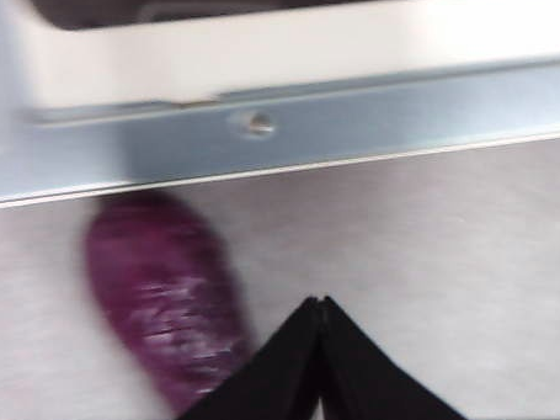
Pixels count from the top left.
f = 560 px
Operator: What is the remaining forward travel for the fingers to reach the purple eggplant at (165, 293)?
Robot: 5.1 cm
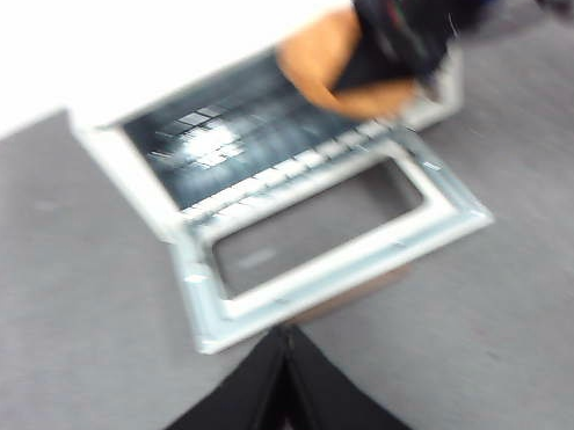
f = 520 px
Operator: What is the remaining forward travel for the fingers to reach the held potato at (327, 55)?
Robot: 34.4 cm
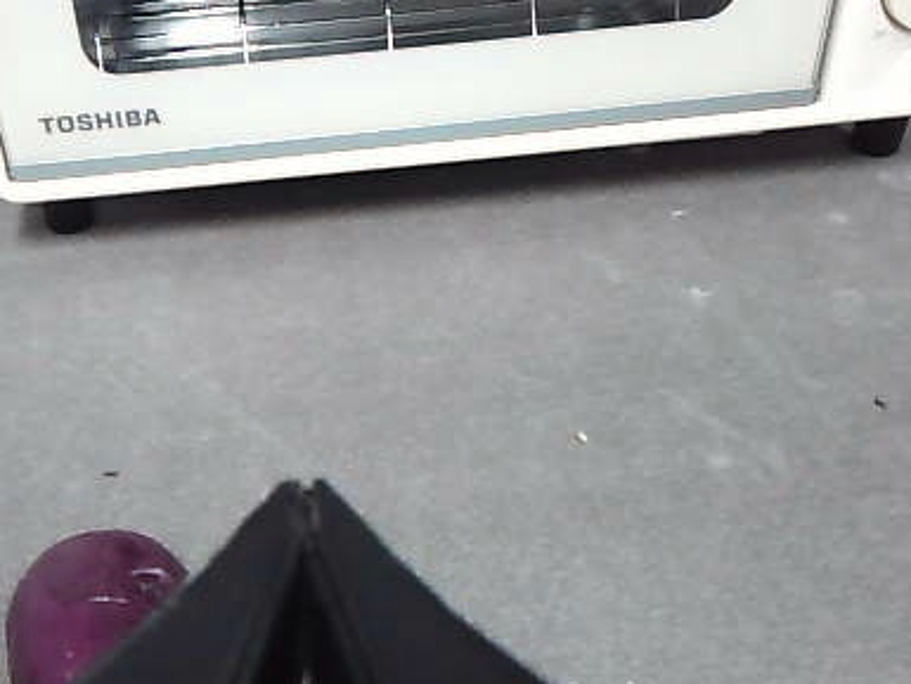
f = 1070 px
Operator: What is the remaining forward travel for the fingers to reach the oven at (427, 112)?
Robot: 27.6 cm
